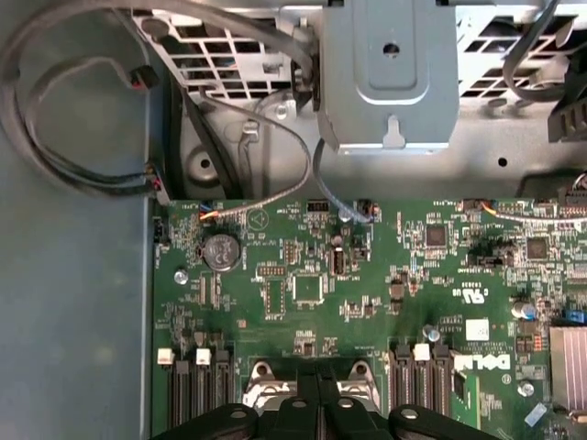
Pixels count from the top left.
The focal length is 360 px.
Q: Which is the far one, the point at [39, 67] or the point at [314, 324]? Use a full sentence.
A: Of the two, the point at [39, 67] and the point at [314, 324], the farther is the point at [314, 324].
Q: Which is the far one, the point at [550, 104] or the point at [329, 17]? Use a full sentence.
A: Of the two, the point at [550, 104] and the point at [329, 17], the farther is the point at [550, 104].
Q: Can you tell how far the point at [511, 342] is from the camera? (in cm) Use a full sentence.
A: The scene depth at the point at [511, 342] is 20.4 centimeters.
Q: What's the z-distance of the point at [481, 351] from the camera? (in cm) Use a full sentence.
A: The distance from the camera to the point at [481, 351] is 20.4 centimeters.
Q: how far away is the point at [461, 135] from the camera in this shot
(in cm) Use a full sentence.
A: The depth of the point at [461, 135] is 22.5 centimeters.
